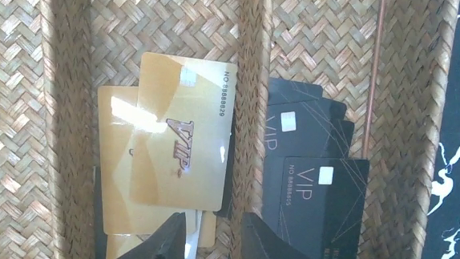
**Suppose the picture is reflected across a vertical line. Would the thin card seen at (187, 86) then sit to the right or left of the black-grey card seen at (322, 182)?**
right

**If the photo were cut vertically halfway between the black-grey card seen at (322, 182) and the thin card seen at (187, 86), would the black-grey card seen at (322, 182) be on the left or right piece?**
right

**Sweeping upward from the bottom border of the picture, would the black-grey card seen at (322, 182) be reached before the thin card seen at (187, 86)?**
yes

